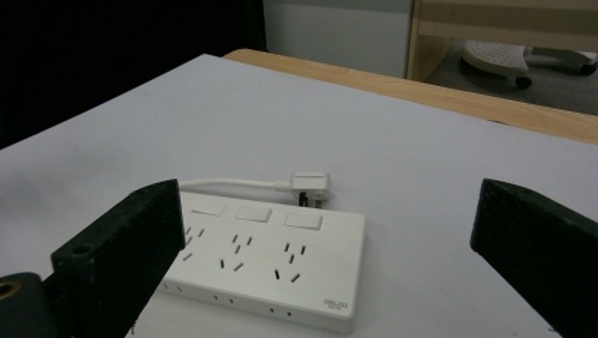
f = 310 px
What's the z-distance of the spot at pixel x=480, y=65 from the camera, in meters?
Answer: 1.555 m
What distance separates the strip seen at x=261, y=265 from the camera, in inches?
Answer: 8.8 in
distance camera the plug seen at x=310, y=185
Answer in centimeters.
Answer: 26.9 cm
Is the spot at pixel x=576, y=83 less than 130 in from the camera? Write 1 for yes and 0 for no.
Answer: 1
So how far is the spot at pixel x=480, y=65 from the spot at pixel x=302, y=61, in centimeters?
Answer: 135.7 cm
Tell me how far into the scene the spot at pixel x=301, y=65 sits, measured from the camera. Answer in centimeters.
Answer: 59.2 cm
